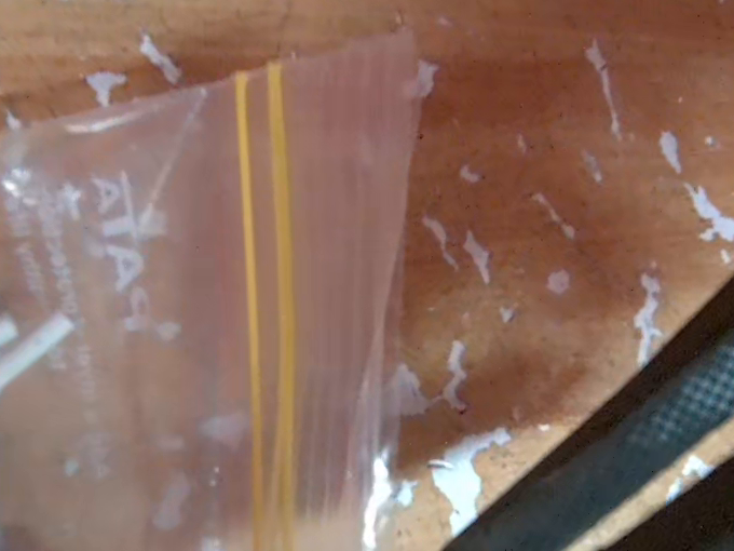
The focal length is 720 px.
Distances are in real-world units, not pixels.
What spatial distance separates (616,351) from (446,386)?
0.05m

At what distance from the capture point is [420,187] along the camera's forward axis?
153 mm

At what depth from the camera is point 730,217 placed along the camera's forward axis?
0.20 meters

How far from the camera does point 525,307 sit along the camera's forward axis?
0.16 m

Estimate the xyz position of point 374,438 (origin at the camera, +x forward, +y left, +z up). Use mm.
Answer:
(135, -1, -29)

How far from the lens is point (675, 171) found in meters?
0.19

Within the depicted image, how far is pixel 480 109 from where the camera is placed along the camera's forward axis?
165mm

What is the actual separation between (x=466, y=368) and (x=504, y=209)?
35 mm

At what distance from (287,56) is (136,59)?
29 millimetres

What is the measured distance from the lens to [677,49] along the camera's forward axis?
0.20 meters

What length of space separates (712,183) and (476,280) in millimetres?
80

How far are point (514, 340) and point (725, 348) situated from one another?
0.06 metres

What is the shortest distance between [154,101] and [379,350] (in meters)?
0.06

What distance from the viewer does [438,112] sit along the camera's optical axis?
159 millimetres

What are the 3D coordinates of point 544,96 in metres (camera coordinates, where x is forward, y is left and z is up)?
(0.175, -0.039, 0.035)

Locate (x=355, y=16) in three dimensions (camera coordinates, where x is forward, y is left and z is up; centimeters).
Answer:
(15.4, 0.3, 4.6)

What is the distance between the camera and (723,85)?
208 millimetres

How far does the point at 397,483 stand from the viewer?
134mm
